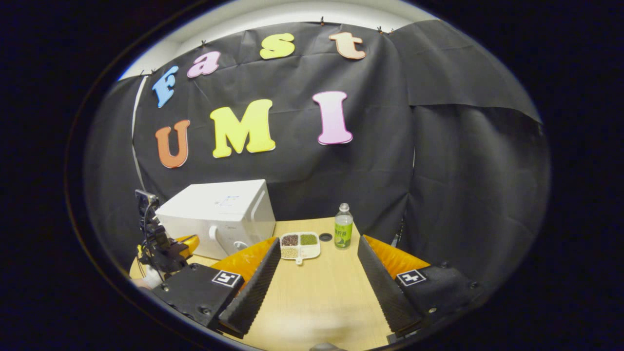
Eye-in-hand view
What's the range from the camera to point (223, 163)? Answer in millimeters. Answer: approximately 738 mm
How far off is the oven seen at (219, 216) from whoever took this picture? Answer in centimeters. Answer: approximately 36.4 cm
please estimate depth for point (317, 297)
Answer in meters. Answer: approximately 0.316 m
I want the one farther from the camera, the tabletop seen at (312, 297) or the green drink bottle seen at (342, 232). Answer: the green drink bottle
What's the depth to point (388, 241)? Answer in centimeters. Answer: approximately 95.8 cm
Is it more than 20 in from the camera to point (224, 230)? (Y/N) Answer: N
